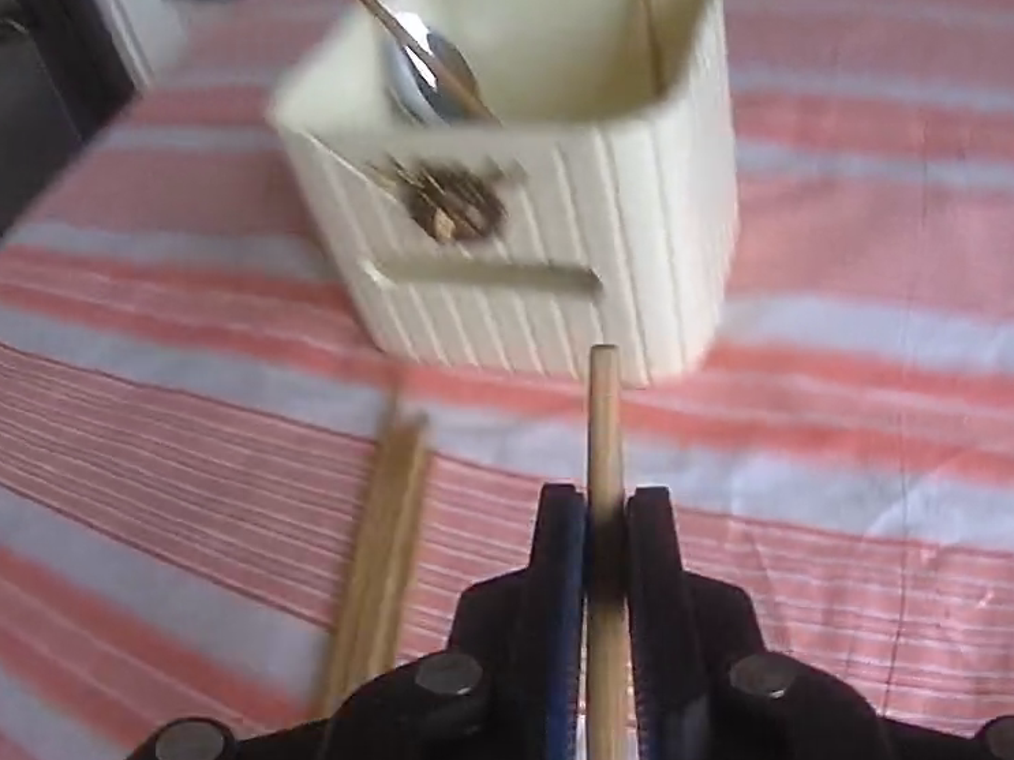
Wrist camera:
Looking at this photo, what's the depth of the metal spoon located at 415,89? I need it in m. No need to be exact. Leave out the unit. 0.36
